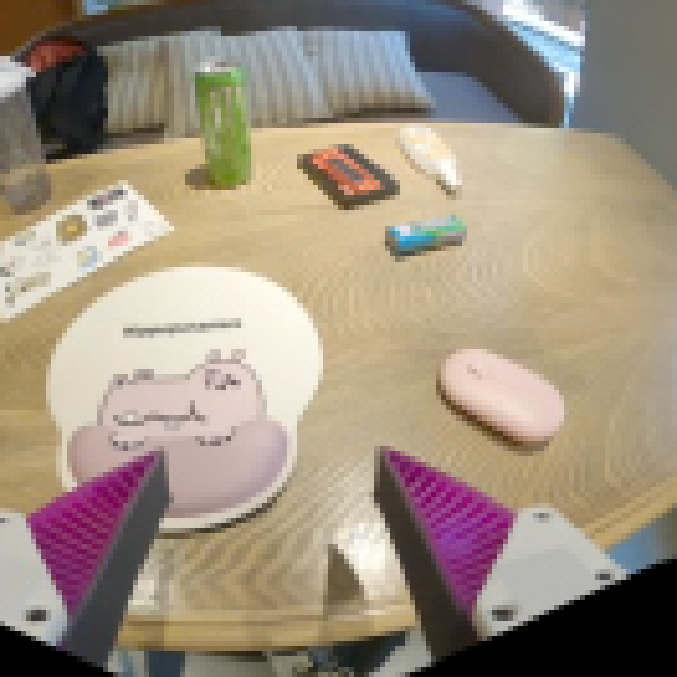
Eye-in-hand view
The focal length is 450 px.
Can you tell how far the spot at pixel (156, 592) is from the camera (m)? about 0.234 metres
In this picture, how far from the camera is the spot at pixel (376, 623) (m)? about 0.234 metres
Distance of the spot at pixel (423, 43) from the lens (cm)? about 129.8 centimetres
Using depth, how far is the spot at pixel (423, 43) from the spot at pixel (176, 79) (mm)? about 857 millimetres
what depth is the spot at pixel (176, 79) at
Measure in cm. about 105.5 centimetres
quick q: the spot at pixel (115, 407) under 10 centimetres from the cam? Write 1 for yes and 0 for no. 0
